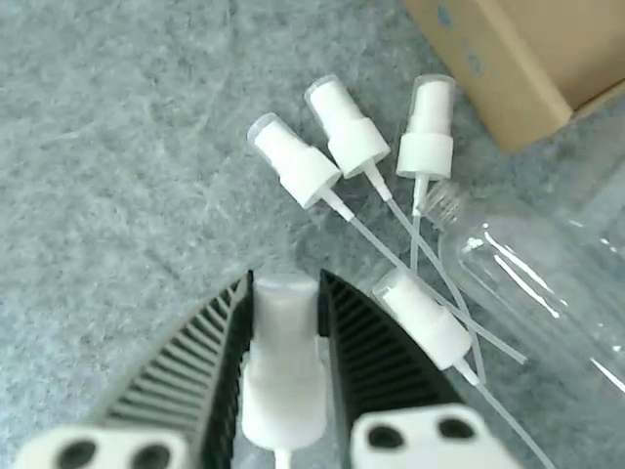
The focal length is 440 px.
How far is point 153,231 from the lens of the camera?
0.697 feet

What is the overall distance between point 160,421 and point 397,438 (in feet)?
0.138

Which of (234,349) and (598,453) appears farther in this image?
(598,453)

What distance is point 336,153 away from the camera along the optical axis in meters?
0.193

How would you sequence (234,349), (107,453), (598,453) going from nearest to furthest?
(107,453) → (234,349) → (598,453)

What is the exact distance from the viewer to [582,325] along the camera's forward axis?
0.630 feet

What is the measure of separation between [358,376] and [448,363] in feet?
0.356

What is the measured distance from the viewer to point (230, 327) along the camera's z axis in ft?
0.356

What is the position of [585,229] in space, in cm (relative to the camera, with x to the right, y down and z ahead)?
(11.9, -0.4, 19.4)

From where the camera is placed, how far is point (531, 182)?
198 mm

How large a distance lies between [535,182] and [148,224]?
0.590 feet

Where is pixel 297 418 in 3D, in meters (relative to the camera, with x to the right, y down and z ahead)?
(-0.005, 0.054, 0.133)

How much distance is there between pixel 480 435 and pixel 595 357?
0.152 m

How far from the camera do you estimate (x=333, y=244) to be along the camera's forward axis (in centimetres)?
20.4

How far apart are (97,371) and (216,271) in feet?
0.248

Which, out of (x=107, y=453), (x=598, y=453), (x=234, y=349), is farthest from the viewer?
(x=598, y=453)

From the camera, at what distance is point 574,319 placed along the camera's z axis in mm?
192

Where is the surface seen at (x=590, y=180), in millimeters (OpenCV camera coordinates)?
(123, -26, 195)

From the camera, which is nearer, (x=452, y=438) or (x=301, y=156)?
(x=452, y=438)

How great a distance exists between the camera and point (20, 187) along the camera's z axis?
21.9 centimetres

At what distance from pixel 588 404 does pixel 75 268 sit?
0.242m

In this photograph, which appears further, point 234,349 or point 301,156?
point 301,156

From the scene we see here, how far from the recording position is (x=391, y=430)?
0.248ft
